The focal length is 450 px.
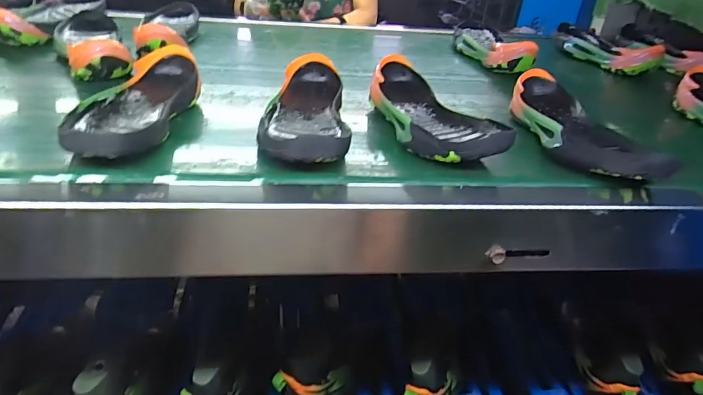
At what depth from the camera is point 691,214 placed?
683 mm

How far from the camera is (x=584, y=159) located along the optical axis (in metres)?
0.49

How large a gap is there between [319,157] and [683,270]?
2.200ft

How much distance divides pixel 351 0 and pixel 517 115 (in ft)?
3.21

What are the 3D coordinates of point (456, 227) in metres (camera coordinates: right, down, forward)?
(0.180, 0.050, 0.796)

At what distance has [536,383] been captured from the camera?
78.6 centimetres

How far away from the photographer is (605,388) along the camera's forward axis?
28.57 inches

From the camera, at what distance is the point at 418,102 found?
0.59 metres

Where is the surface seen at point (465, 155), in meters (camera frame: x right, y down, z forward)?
(0.114, -0.043, 0.459)

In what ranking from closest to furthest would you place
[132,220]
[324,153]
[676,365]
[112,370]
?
[324,153] < [112,370] < [676,365] < [132,220]

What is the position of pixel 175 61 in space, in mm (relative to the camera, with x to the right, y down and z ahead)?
(-231, -179, 581)

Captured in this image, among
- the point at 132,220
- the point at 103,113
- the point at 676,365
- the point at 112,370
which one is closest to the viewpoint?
the point at 103,113

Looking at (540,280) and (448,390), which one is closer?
(448,390)

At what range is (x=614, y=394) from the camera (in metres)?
0.70

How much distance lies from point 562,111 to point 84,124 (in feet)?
1.89

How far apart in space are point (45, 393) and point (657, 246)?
0.99 metres

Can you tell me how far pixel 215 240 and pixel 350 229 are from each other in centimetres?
28.7

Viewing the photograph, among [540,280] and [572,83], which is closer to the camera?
[540,280]

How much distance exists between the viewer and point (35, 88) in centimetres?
74.0

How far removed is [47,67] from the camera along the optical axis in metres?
0.74

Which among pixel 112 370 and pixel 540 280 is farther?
pixel 540 280

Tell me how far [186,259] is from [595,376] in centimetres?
77.3

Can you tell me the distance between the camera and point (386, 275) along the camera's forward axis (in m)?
0.88
